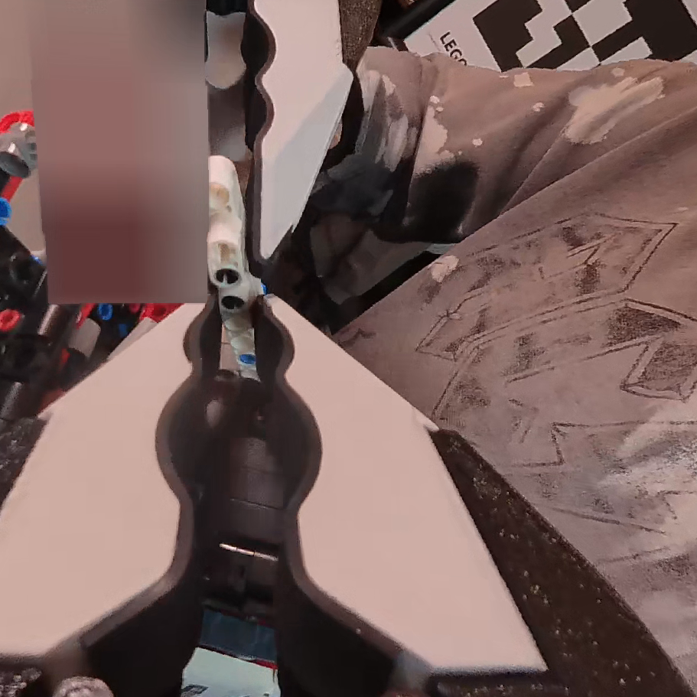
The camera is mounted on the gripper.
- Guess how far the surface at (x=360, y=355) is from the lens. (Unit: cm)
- The surface at (x=360, y=355) sits about 36 cm away.
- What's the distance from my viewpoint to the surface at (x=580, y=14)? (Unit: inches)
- That's 26 in.
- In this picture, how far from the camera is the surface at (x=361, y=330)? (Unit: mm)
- 376 mm, roughly.
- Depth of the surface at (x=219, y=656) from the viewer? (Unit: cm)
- That's 13 cm.
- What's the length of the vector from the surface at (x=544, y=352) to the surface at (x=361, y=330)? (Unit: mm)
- The distance is about 108 mm.
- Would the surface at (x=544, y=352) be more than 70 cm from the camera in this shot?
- no
